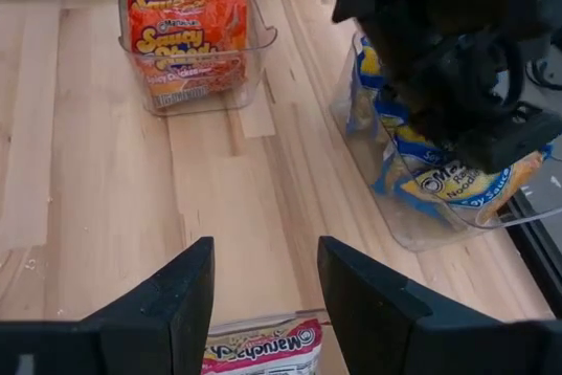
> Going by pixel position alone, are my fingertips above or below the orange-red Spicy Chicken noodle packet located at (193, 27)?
Below.
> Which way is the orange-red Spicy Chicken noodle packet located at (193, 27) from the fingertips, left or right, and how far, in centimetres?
6.3 centimetres to the left.
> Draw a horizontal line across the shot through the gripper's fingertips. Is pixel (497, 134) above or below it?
Above.
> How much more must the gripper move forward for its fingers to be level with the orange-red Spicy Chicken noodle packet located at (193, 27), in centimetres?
32.7 centimetres.
